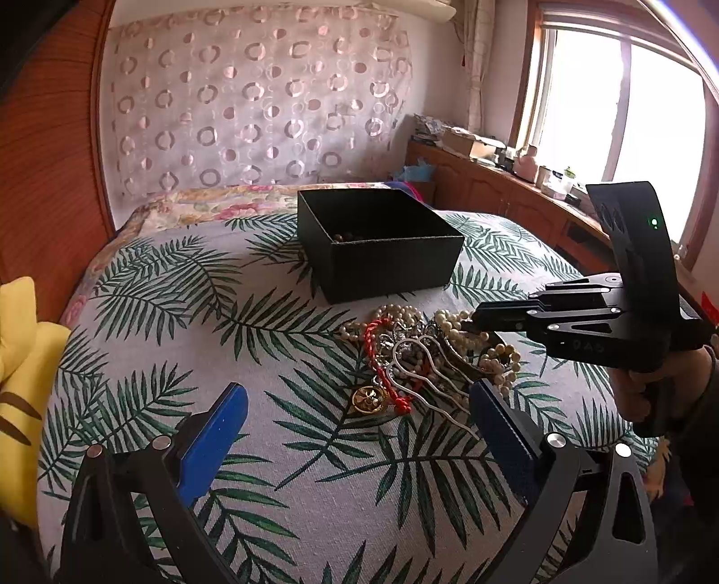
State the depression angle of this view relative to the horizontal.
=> 38 degrees.
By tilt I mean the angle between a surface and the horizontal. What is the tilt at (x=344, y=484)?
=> 0 degrees.
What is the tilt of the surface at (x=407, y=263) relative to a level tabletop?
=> 89 degrees.
